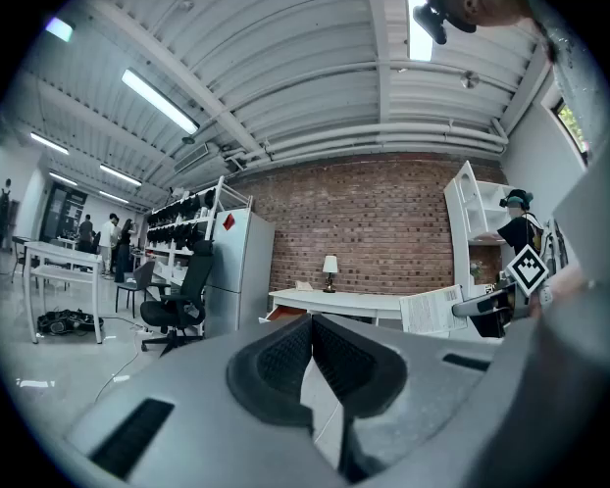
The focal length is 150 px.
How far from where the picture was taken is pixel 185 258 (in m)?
1.766

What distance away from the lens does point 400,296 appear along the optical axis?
131.2 cm

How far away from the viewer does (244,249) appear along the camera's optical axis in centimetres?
137.5

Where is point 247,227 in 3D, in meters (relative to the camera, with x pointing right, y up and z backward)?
(-0.568, 0.160, -1.413)

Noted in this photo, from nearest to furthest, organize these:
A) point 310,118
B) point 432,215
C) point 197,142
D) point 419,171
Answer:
point 432,215 < point 419,171 < point 310,118 < point 197,142

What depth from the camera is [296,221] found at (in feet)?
6.209

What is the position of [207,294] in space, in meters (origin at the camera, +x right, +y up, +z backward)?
(-1.071, -0.553, -1.419)

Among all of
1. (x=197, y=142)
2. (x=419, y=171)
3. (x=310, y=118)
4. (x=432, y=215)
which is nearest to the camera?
(x=432, y=215)

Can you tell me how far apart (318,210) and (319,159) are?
2.712 ft

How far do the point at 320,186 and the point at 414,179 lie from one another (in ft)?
3.938

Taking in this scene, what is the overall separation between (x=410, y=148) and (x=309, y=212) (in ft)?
5.348

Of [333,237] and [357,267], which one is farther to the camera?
[333,237]

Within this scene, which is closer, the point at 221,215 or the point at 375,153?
the point at 221,215

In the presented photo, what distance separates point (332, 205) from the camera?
1769 mm

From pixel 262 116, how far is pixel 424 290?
9.530ft

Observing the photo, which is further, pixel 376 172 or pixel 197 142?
pixel 197 142

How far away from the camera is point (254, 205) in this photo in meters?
2.208

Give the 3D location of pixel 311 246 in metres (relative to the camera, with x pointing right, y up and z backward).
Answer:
(0.076, -0.029, -1.763)

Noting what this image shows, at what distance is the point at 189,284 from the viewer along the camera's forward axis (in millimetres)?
1247

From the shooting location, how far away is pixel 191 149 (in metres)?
2.082

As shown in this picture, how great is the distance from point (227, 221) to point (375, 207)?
1.648 metres

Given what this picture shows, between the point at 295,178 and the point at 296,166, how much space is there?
9.43 inches

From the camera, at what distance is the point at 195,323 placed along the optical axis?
3.423 ft
